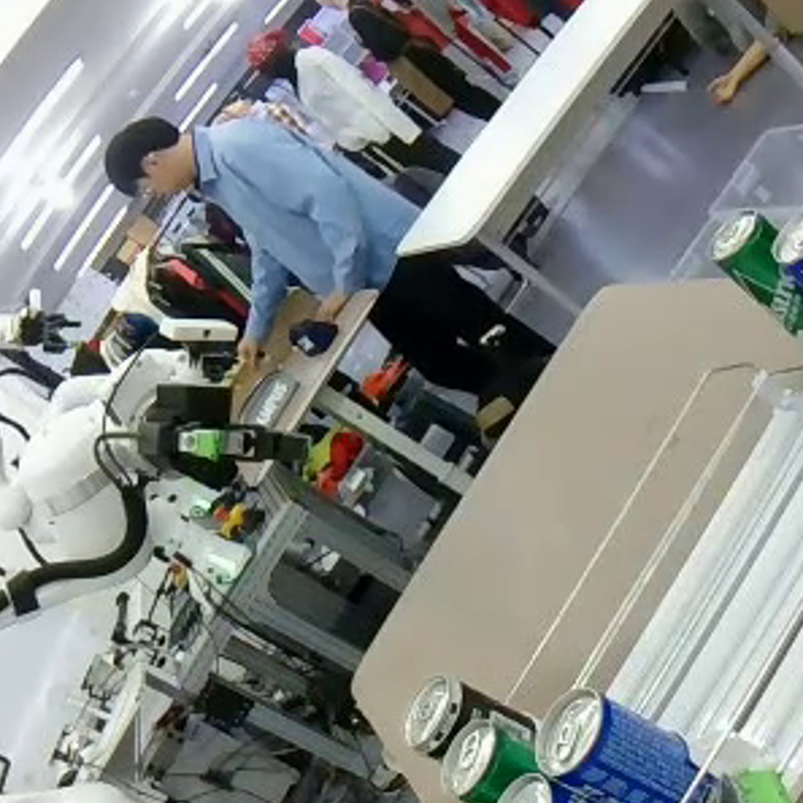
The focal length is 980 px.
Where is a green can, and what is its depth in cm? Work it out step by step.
Position in the image: (490, 755)
Endpoints: (447, 792), (520, 735)
Span in pixels = √((520 − 447)² + (792 − 735)²) = 93 px
Actual span ≈ 5.6 cm
Distance = focal length × actual span ÷ span in pixels = 980 × 5.6 ÷ 93 = 59.0 cm
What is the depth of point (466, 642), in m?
0.993
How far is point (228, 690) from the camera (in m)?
2.783
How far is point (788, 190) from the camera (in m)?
2.300
